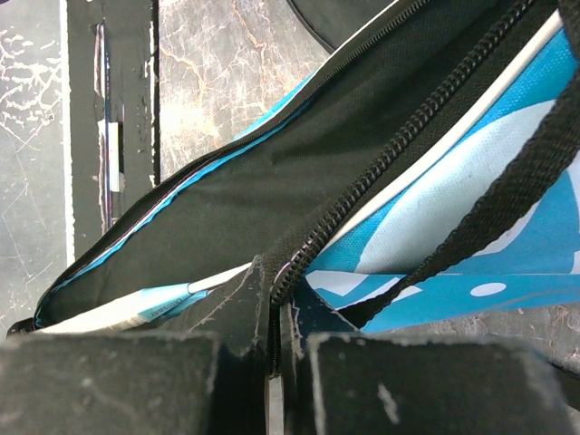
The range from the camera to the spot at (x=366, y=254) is 0.12 meters.
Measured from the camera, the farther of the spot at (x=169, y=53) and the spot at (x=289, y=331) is the spot at (x=169, y=53).
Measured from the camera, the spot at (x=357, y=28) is 0.27 meters away.
